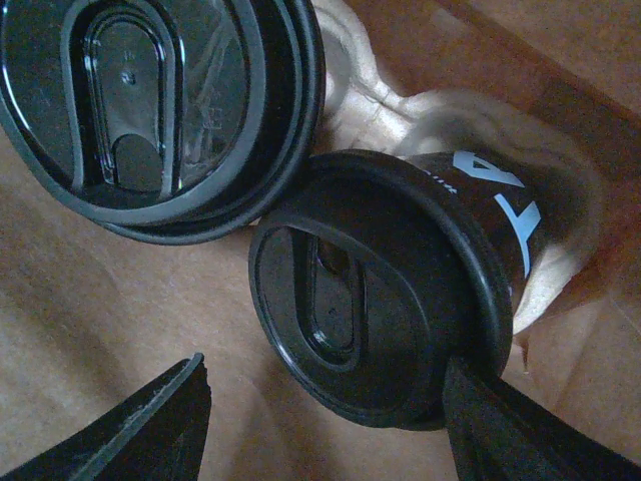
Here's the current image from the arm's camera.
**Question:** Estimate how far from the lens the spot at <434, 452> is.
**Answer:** Approximately 19.3 centimeters.

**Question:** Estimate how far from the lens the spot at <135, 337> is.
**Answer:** Approximately 17.9 centimeters.

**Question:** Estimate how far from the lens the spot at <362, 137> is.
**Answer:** Approximately 17.7 centimeters.

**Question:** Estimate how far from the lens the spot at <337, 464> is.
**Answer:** Approximately 18.2 centimeters.

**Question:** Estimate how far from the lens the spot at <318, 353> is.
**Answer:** Approximately 13.2 centimeters.

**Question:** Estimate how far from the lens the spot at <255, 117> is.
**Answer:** Approximately 9.5 centimeters.

